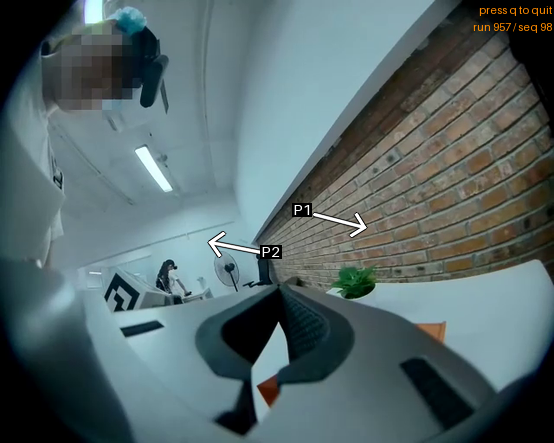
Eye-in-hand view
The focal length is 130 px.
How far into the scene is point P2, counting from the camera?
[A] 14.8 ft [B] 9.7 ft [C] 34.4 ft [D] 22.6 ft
[B]
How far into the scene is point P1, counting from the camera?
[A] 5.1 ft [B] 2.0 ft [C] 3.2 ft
[B]
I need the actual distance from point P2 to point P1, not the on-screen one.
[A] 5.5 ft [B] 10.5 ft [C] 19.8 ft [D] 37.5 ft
[B]
